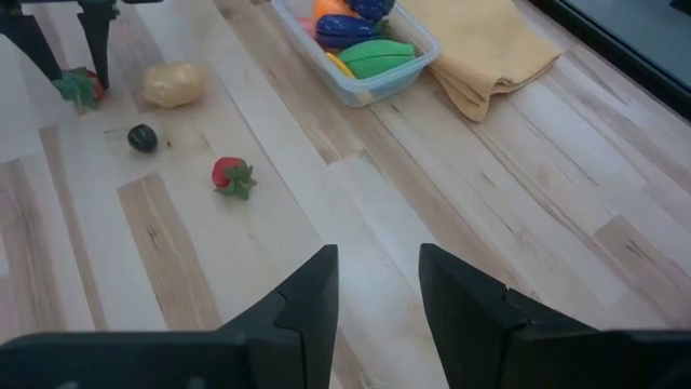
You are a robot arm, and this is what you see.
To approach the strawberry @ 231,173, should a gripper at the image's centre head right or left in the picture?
Left
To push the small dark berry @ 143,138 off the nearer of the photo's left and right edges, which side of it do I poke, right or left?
Right
